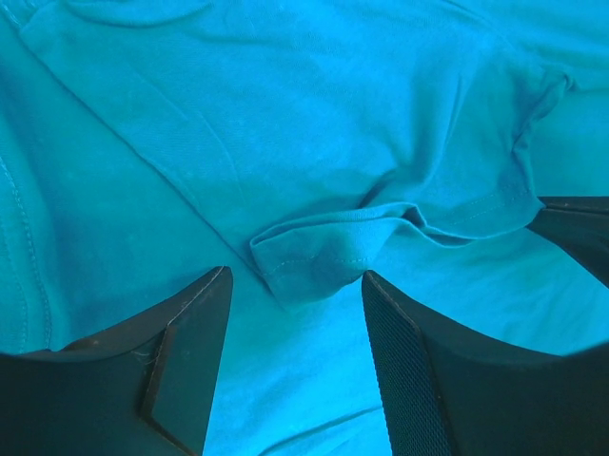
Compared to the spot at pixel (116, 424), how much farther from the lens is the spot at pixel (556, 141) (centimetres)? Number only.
13.4

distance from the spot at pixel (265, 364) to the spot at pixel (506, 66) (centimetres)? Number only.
17.8

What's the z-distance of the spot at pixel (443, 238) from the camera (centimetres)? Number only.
17.7

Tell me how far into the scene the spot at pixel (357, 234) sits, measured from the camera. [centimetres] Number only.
14.8

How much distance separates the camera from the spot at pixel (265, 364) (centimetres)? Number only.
18.0

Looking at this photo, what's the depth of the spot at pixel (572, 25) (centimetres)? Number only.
17.4

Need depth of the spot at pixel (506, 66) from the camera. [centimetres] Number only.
16.7

